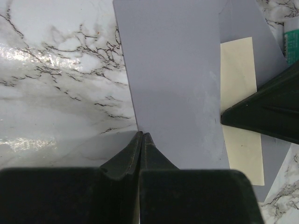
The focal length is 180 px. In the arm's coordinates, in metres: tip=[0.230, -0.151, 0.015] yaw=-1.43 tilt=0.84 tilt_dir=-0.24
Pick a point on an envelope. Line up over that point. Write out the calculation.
Envelope: pixel (173, 84)
Spot straight below the gripper: (140, 136)
Offset right in the image ≈ 0.029 m
Offset up in the image ≈ 0.043 m
Image right, in the arm's axes = (cos(yaw), sin(yaw)) = (cos(-1.43), sin(-1.43)) = (0.140, -0.990)
Image up, in the arm's axes = (-sin(yaw), cos(yaw)) = (0.990, 0.140)
Move = offset right × image right + offset up × image up = 0.029 × (0.140, -0.990) + 0.043 × (0.990, 0.140) = (0.047, -0.023) m
New position = tip + move = (0.230, -0.151) + (0.047, -0.023) = (0.277, -0.174) m
Length of the move = √(0.047² + (-0.023)²) = 0.052 m
Lined up before the move (within 0.02 m)? 0.052 ≥ 0.02, so no
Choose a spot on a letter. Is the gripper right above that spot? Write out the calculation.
Letter: pixel (238, 75)
Spot straight below the gripper: (140, 136)
Offset right in the image ≈ 0.097 m
Offset up in the image ≈ 0.053 m
Image right, in the arm's axes = (cos(yaw), sin(yaw)) = (cos(-1.43), sin(-1.43)) = (0.140, -0.990)
Image up, in the arm's axes = (-sin(yaw), cos(yaw)) = (0.990, 0.140)
Move = offset right × image right + offset up × image up = 0.097 × (0.140, -0.990) + 0.053 × (0.990, 0.140) = (0.066, -0.089) m
New position = tip + move = (0.230, -0.151) + (0.066, -0.089) = (0.296, -0.240) m
Length of the move = √(0.066² + (-0.089)²) = 0.111 m
Lined up (within 0.02 m)? 0.111 ≥ 0.02, so no
